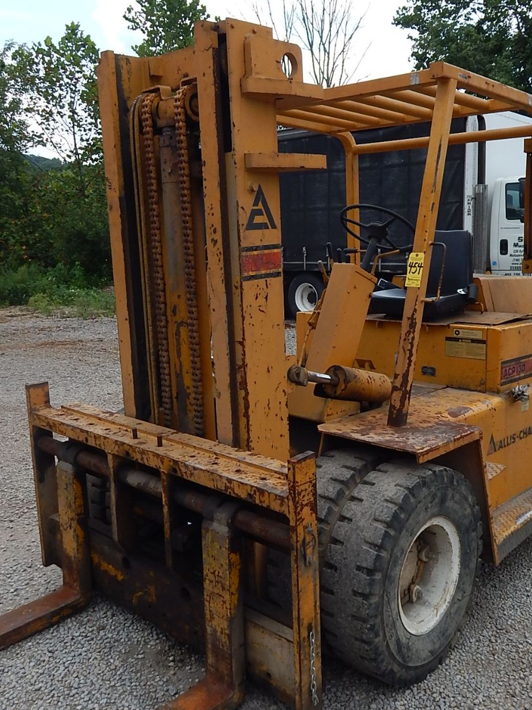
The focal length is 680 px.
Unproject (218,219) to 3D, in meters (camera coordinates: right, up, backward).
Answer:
(-0.18, 0.51, -2.53)

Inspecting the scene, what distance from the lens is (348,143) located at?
13.7 ft

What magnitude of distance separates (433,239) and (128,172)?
1.43 meters

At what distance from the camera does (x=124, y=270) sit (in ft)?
9.61

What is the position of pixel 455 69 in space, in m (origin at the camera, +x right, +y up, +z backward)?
(0.77, 1.16, -2.69)

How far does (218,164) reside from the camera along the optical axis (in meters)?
2.49

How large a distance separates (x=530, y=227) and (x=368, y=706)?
279cm

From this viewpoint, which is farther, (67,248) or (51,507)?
(67,248)

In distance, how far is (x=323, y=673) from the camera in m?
2.77

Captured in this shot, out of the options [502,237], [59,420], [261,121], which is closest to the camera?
[261,121]

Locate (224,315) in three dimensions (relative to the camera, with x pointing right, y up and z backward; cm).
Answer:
(-15, 15, -260)

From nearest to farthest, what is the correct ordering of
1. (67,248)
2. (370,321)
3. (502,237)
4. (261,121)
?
1. (261,121)
2. (370,321)
3. (502,237)
4. (67,248)

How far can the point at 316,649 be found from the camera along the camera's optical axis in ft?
7.68

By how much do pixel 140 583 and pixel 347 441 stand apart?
1043mm

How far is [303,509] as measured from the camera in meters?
2.19

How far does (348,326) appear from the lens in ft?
10.5

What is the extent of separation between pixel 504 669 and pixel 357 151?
296cm

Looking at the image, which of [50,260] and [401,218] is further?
[50,260]

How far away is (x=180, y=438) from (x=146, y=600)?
0.71 metres

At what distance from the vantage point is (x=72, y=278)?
18.6m

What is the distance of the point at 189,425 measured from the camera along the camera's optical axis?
291 cm

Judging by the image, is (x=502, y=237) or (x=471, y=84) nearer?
(x=471, y=84)

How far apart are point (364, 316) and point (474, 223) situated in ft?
15.2
